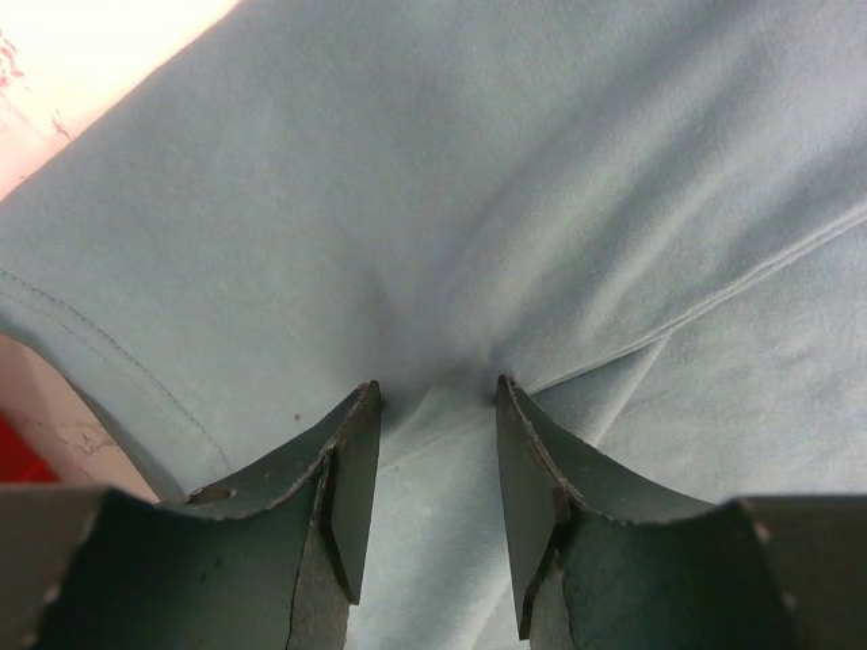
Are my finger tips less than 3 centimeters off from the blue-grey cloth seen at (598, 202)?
no
